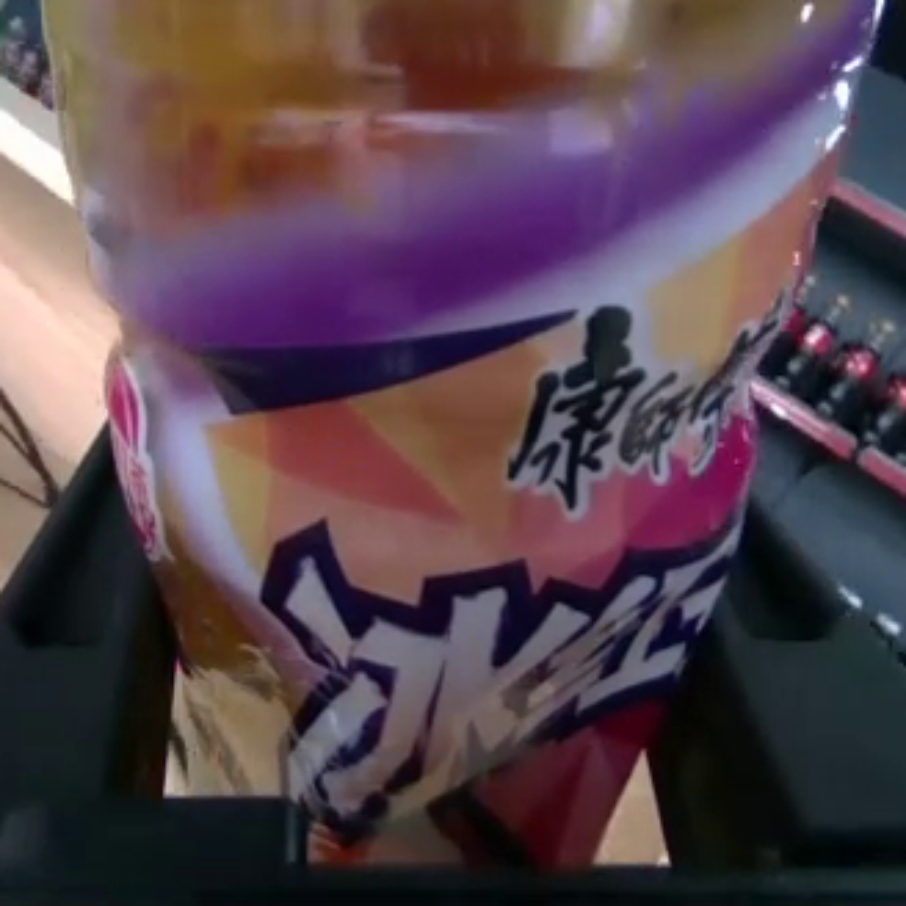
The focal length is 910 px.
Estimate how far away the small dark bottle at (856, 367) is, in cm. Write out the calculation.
Real size ≈ 21.8 cm
Opposite edges: (835, 418), (876, 322)
Size in pixels = √((876 - 835)² + (418 - 322)²) = 104 px
Distance from the camera = focal length × real size / size in pixels = 910 × 21.8 / 104 = 190.8 cm
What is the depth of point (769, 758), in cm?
6.9
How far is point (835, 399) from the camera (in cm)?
180.7
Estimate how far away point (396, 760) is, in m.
0.080
